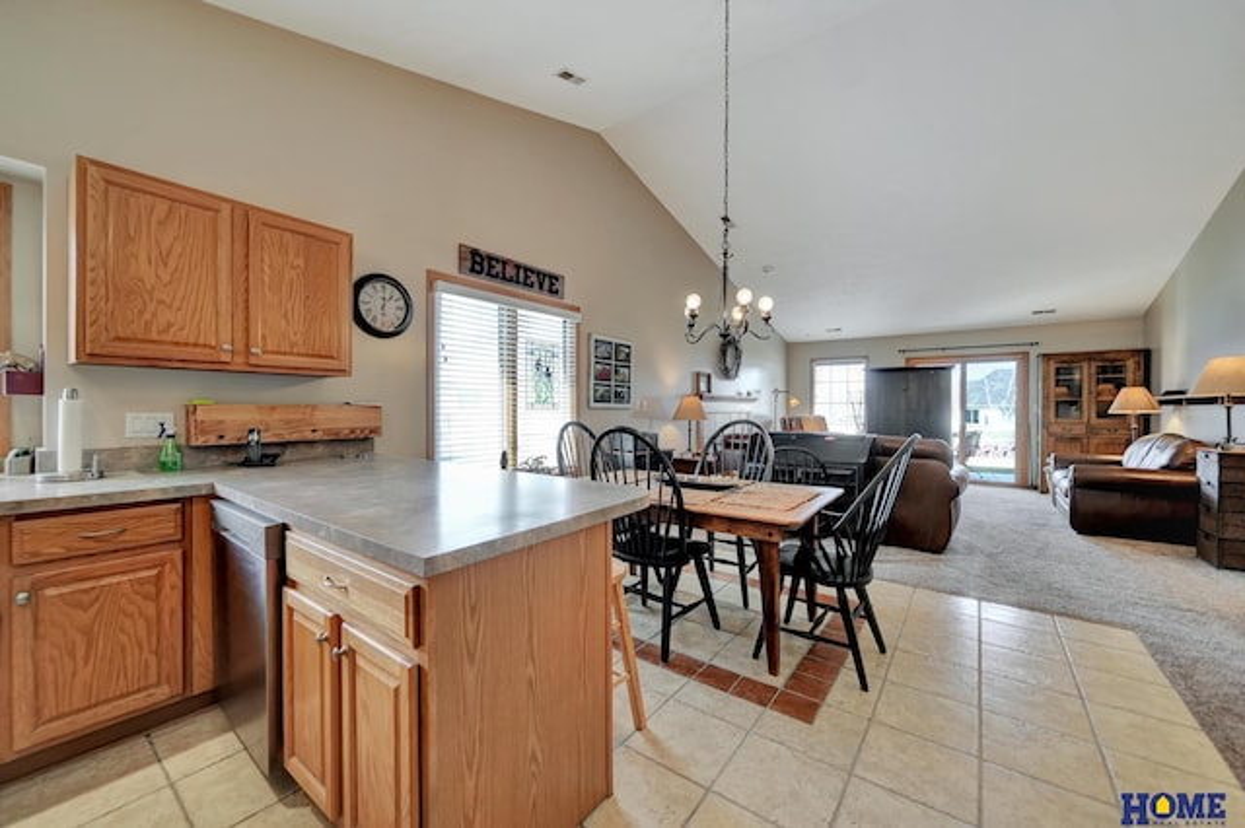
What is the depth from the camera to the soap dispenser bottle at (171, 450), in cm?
212.1
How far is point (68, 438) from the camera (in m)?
1.841
